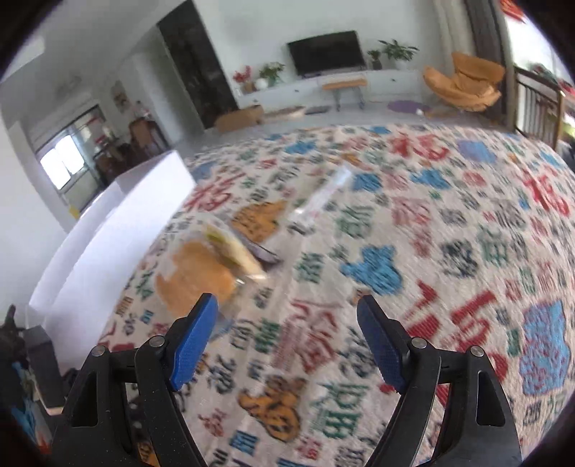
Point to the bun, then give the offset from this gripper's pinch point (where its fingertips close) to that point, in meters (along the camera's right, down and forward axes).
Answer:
(197,276), offset (-0.081, -0.001, 0.062)

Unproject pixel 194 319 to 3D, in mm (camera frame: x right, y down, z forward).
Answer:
(-37, 34, 82)

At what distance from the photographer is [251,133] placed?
7.605 feet

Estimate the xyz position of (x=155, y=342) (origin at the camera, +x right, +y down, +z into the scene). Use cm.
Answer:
(-4.8, 3.9, 6.5)

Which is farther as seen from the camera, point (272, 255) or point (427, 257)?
point (272, 255)

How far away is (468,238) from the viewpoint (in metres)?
0.177

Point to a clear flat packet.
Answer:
(323, 200)

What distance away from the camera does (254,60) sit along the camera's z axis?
7.219 feet

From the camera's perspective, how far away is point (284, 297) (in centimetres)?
20.8

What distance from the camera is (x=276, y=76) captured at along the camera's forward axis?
230.8cm

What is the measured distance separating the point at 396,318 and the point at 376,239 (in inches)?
3.57

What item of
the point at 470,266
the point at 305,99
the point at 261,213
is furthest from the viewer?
the point at 305,99

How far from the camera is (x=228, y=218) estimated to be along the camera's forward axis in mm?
329

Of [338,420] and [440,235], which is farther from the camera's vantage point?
[440,235]

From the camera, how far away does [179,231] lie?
1.153 feet

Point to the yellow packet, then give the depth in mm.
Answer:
(234,247), 197 mm

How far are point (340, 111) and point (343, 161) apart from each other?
7.095 feet

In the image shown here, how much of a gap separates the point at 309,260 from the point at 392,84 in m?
2.588

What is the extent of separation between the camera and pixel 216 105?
2.745m

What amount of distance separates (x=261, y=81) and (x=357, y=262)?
3017 millimetres
